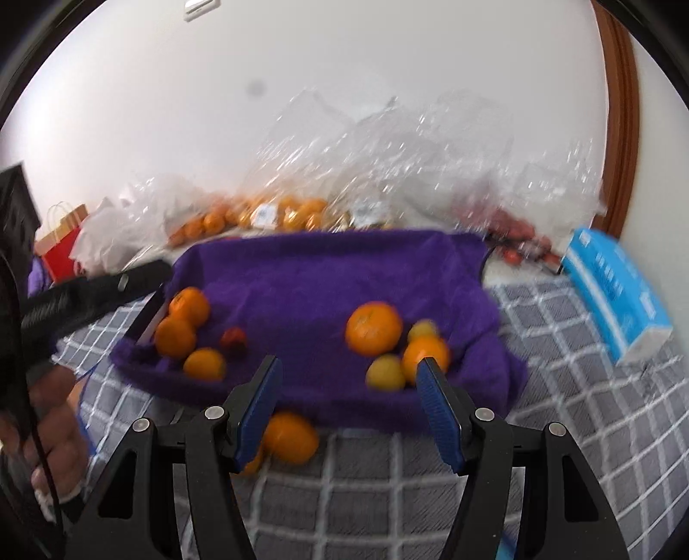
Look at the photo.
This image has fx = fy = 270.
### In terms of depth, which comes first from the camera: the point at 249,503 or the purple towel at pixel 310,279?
The point at 249,503

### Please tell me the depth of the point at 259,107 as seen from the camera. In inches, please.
14.3 in

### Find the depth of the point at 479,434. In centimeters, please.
6.5 cm

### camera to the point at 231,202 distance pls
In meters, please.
0.438 m

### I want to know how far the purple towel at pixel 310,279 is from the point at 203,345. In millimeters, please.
133 mm

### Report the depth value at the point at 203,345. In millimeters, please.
220 mm

